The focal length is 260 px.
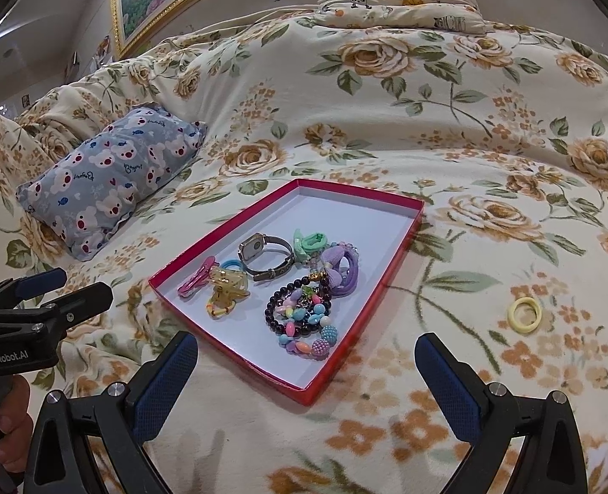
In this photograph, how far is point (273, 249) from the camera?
31.9 centimetres

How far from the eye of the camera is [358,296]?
23.6cm

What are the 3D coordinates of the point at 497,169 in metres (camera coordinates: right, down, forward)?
(0.370, -0.153, 0.387)

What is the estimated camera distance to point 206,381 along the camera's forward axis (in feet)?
0.577

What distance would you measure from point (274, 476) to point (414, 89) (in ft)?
2.123

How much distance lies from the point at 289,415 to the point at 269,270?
15.2cm

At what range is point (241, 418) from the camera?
146 mm

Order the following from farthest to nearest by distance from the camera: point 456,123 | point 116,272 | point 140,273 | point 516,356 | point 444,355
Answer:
point 456,123 > point 116,272 > point 140,273 > point 516,356 > point 444,355

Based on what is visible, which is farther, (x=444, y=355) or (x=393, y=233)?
(x=393, y=233)

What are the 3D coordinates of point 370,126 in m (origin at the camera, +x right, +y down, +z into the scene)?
(0.145, -0.266, 0.523)

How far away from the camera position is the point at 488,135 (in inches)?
16.21

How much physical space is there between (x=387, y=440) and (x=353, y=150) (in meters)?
0.554

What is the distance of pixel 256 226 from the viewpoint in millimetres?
369

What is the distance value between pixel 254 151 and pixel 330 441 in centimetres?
63.3

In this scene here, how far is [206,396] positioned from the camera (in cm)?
16.3

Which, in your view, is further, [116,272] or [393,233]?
[116,272]

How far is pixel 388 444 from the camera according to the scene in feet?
0.374

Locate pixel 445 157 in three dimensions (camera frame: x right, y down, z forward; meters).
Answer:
(0.288, -0.185, 0.456)

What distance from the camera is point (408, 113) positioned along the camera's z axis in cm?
47.8

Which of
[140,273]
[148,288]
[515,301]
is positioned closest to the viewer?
[515,301]

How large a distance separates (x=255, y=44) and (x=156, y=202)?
516mm

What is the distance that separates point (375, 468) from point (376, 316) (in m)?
0.126

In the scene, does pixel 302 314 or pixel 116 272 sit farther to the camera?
pixel 116 272
